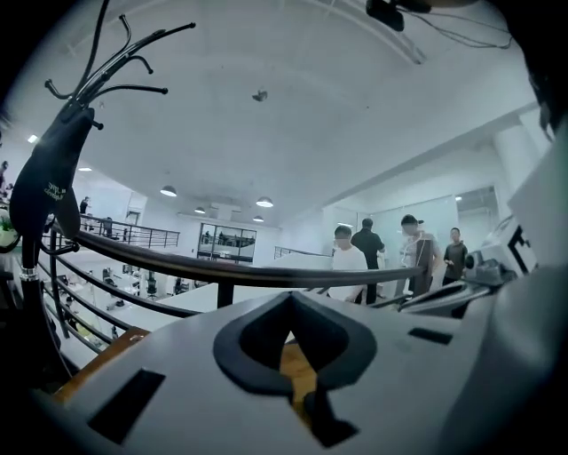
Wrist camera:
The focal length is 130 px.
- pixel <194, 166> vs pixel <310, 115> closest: pixel <310, 115>
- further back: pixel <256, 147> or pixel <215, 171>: pixel <215, 171>
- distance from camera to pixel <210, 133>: 2.65 meters
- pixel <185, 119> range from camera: 2.16 meters
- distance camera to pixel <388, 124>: 1.44 meters
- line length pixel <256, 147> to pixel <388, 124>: 2.85 meters
